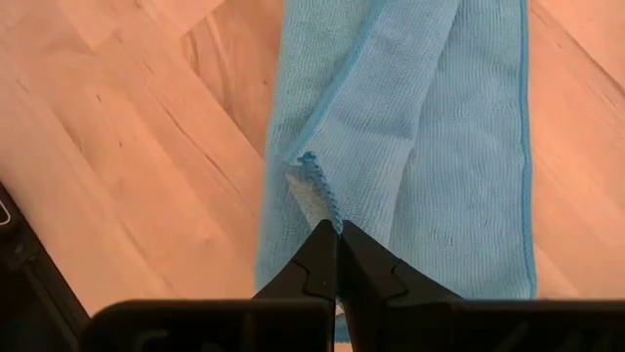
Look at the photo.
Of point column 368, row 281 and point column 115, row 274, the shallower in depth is point column 368, row 281.
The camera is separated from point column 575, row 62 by 18.1 centimeters.
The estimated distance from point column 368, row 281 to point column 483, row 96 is 16.0 centimeters.
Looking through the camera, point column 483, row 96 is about 18.2 centimeters away.
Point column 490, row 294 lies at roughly 17.3 centimeters from the camera.
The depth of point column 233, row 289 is 19.2 centimeters.
